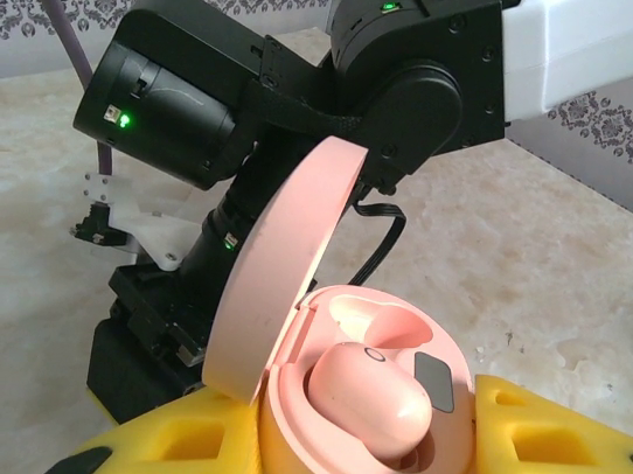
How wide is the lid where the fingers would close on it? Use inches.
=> approximately 0.4 inches
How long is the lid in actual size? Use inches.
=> approximately 1.9 inches
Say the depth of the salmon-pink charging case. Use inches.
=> approximately 2.6 inches
